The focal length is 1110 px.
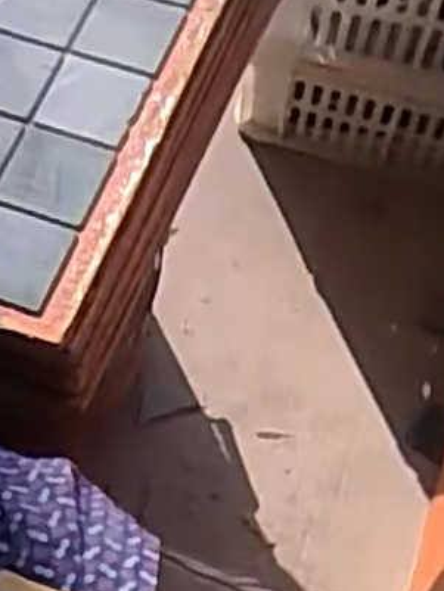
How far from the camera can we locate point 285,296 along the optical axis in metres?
1.045

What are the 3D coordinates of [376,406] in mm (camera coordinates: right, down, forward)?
(137, 99, 1011)

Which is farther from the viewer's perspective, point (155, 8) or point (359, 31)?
point (359, 31)

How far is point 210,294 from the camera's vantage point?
103.5 cm

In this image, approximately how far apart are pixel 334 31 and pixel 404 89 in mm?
81

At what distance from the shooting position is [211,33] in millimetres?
615

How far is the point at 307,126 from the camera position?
3.472 feet

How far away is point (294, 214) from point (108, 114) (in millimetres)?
514

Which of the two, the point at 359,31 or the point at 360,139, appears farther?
the point at 360,139

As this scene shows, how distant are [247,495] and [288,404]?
9.0 cm

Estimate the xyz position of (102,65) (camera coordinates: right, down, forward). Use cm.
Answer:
(-6.4, -12.3, 59.6)

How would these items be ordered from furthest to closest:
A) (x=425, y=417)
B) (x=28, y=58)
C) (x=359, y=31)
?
(x=425, y=417), (x=359, y=31), (x=28, y=58)

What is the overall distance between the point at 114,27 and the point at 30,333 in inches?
7.23

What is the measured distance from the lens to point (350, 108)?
1004mm

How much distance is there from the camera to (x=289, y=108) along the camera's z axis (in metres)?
1.038

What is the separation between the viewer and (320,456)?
38.55 inches

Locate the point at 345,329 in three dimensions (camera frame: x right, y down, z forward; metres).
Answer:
(0.112, 0.031, 1.039)

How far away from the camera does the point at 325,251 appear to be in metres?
1.062

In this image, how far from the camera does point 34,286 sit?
0.535 m

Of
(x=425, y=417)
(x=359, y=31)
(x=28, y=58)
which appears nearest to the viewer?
(x=28, y=58)

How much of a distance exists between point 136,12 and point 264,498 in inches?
19.45

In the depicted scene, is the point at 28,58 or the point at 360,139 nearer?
the point at 28,58

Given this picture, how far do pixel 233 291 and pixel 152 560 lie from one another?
22.97 inches
